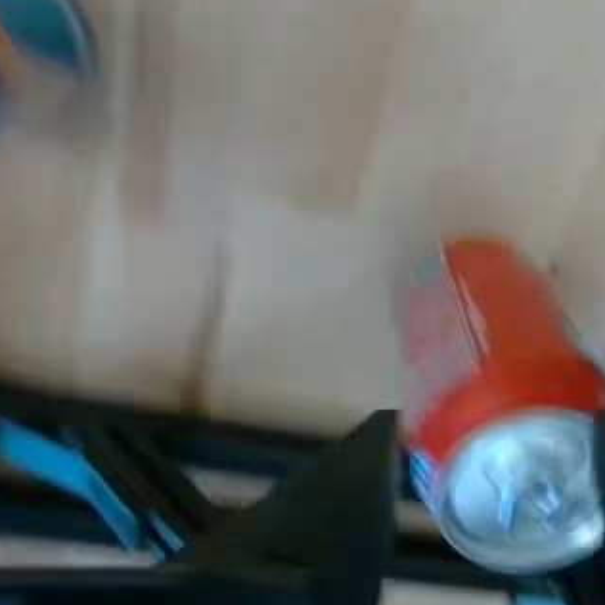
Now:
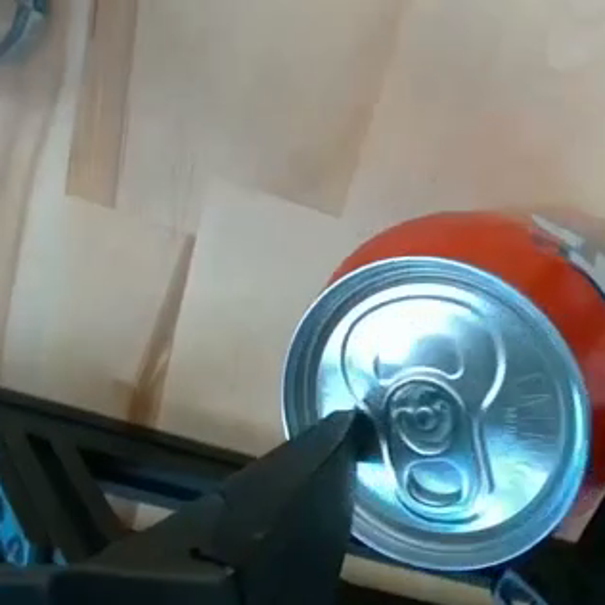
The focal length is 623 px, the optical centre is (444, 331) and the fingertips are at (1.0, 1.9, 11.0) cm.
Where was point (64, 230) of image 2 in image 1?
[118, 251]
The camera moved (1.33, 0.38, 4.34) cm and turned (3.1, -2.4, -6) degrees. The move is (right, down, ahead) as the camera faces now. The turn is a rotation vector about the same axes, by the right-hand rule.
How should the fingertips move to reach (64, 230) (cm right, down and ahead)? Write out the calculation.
Match in image 1: (118, 251)
Lens distortion: small
Without the rotation = (118, 251) rotated by (-3.1, 2.4, 6) degrees = (161, 255)
Disparity in x = 161 - 64 = 97 px
Pixels from centre = 161 - 444 = -283 px
Depth = (focal length × move right - pixels from centre × move ahead) / disparity = (623 × 1.33 - (-283) × 4.34) / 97 = (828.59 - (-1228.22)) / 97 = 2056.81 / 97 = 21.2 cm
Right of the camera ≈ -13.1 cm
Down from the camera ≈ -3.5 cm
From the fingertips = (right, down, depth) - fingertips = (-13.1, -3.5, 21.2) - (1.0, 1.9, 11.0) = (-14.1, -5.4, 10.2) cm
Between the fingers? no
